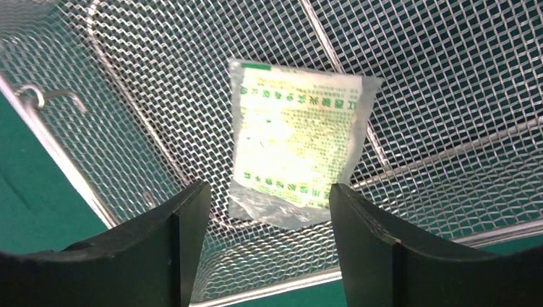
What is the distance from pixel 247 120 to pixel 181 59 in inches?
2.74

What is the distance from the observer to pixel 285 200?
0.225 metres

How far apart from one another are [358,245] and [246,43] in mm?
159

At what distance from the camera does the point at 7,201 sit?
13.92 inches

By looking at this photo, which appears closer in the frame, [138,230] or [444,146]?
[138,230]

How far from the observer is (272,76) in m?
0.195

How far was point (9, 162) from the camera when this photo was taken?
1.071ft

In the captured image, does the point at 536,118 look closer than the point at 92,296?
No

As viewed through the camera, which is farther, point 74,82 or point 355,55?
point 74,82

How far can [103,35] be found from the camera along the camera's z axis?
236 millimetres

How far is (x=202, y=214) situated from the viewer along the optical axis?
0.438 feet

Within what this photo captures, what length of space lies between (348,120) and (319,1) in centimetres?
7.4

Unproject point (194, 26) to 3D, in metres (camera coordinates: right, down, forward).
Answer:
(-0.053, -0.088, 0.215)

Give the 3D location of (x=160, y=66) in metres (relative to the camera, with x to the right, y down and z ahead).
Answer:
(-0.083, -0.065, 0.233)

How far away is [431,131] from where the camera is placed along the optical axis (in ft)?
0.652

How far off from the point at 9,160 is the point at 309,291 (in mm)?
331

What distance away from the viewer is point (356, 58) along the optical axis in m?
0.193
